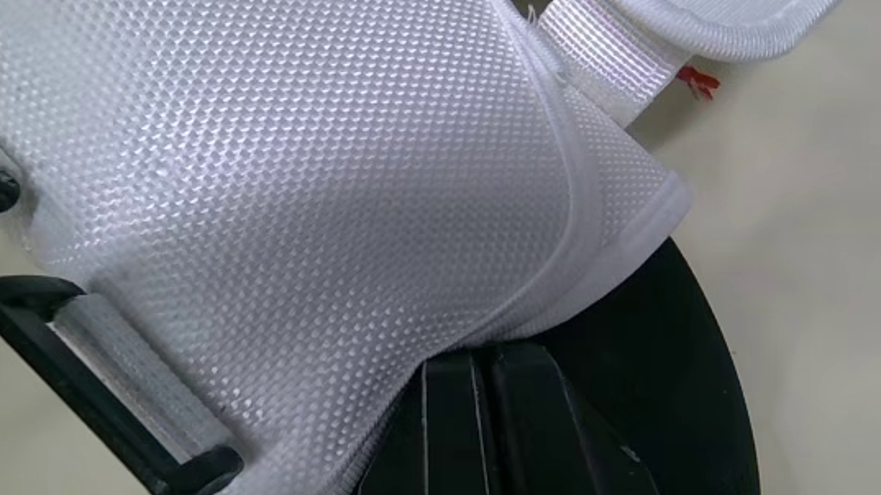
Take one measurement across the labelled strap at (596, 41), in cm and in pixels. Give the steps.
Actual size ≈ 2.4 cm
Edges: (550, 3), (658, 92)
Size in the image = √((658 − 550)² + (92 − 3)²) = 140 px
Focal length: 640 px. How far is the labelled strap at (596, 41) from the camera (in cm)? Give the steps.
Depth = focal length × actual size ÷ size in the image = 640 × 2.4 ÷ 140 = 11.0 cm
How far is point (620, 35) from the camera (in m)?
0.11
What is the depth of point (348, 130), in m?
0.08
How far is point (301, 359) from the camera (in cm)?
7.5
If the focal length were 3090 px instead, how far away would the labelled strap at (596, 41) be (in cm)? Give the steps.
Depth = focal length × actual size ÷ size in the image = 3090 × 2.4 ÷ 140 = 53.0 cm
